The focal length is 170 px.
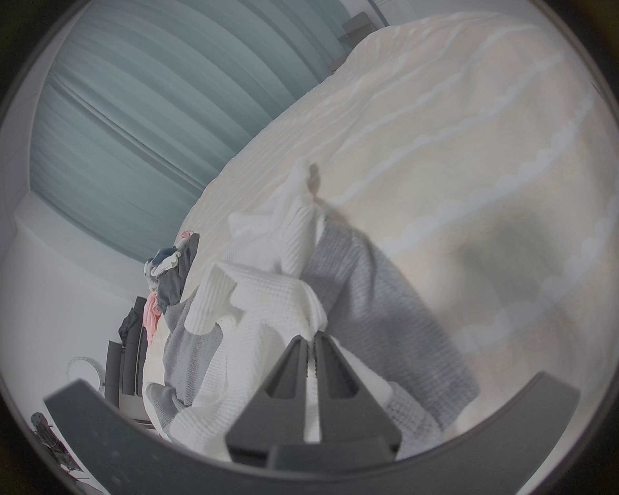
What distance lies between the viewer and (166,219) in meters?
1.352

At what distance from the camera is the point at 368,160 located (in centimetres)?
15.9

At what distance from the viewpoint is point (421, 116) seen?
5.22 inches

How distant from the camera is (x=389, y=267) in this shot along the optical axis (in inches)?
4.21

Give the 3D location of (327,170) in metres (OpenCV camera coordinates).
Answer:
(0.023, -0.099, 0.202)

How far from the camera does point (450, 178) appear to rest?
9.7 cm

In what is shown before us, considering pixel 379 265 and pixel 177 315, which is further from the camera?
pixel 177 315

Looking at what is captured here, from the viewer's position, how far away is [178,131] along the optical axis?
0.872 meters

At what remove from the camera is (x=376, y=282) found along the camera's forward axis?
0.109 metres

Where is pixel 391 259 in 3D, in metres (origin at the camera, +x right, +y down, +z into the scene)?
(0.057, 0.008, 0.109)

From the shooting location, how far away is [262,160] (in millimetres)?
449

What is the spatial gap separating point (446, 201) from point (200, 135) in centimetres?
148.7

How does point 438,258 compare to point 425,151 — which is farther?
point 425,151

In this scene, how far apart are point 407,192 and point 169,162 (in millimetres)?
1638

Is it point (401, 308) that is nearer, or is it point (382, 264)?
point (401, 308)

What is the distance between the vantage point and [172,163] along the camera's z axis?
1024mm

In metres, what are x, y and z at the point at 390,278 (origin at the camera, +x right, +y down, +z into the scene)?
(0.055, 0.021, 0.104)

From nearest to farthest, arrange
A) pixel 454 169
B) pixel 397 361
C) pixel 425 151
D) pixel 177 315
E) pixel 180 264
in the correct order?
pixel 397 361, pixel 454 169, pixel 425 151, pixel 177 315, pixel 180 264

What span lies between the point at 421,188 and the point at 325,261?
9.5 cm

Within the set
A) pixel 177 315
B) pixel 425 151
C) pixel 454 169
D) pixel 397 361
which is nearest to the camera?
pixel 397 361

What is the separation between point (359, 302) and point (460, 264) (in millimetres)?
69

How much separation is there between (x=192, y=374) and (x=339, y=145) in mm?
413

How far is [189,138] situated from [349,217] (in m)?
1.466
